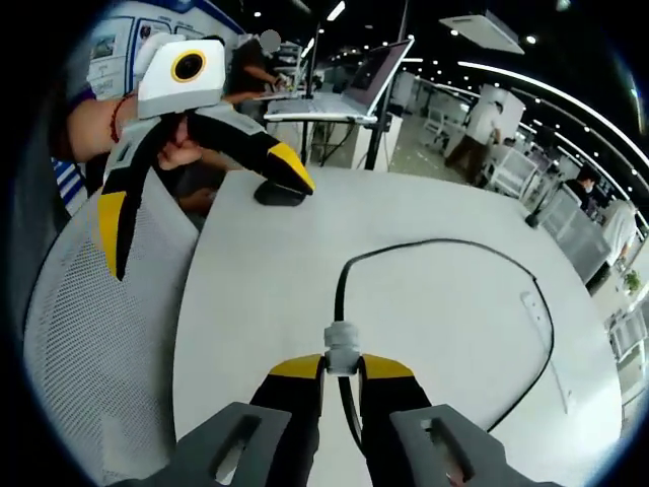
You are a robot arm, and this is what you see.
Q1. How much distance separates the camera from pixel [234, 287] (cm)?
A1. approx. 25.3 cm

Q2. Pixel [303, 276] nearer to the lens than pixel [497, 261]? Answer yes or no.
A2. yes

Q3. Is pixel [168, 209] in front of pixel [460, 129], as seen from the camera? Answer yes or no.
A3. yes

